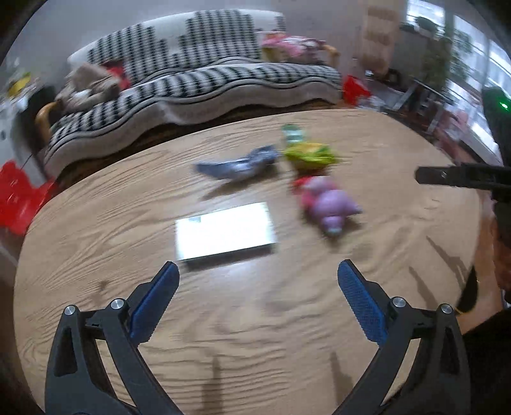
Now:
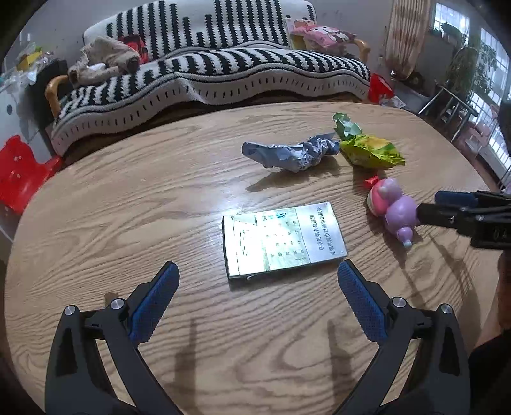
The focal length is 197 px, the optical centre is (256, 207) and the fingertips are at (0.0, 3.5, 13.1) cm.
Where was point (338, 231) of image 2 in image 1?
[267, 223]
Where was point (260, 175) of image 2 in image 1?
[213, 186]
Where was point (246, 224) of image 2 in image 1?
[193, 225]
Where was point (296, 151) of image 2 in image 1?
[239, 164]
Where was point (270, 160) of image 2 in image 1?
[216, 174]
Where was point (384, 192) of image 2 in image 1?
[309, 189]
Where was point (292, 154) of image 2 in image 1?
[233, 168]
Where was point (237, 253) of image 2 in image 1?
[186, 244]
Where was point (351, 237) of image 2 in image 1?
[283, 229]
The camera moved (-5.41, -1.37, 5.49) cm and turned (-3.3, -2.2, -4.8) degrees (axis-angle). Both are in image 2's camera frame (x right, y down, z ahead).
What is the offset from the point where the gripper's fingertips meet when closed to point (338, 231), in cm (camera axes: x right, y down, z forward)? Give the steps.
Same point in image 1: (267, 223)
Lens distortion: too large to triangulate
Depth ~ 16.4 cm
Right of the camera ~ 7.3 cm
Down from the camera ~ 2.2 cm
Offset = (right, down, depth) - fingertips = (7.3, 2.2, 16.4) - (0.0, 3.5, 13.1) = (7.3, -1.3, 3.3) cm
Between the fingers? no
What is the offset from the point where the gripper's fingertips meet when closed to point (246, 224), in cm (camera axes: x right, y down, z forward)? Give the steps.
Same point in image 1: (193, 225)
Lens distortion: too large to triangulate
Depth ~ 16.5 cm
Right of the camera = (x - centre x) * depth / focal length = (246 - 256) * 16.5 / 197 = -0.8 cm
Down from the camera = (y - centre y) * depth / focal length = (224 - 207) * 16.5 / 197 = 1.4 cm
Offset = (right, down, depth) - fingertips = (-0.8, 1.4, 16.5) - (0.0, 3.5, 13.1) = (-0.8, -2.1, 3.4) cm
Between the fingers? no
